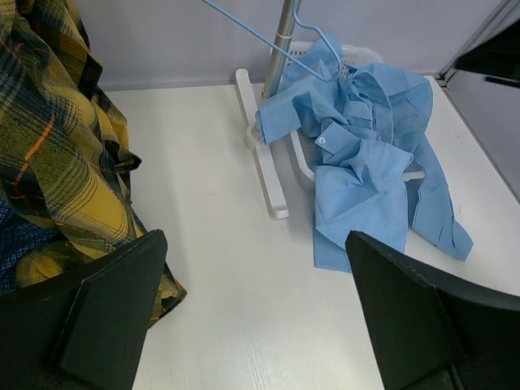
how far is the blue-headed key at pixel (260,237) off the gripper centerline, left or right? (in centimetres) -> not in frame
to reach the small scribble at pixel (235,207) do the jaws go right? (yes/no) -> not in view
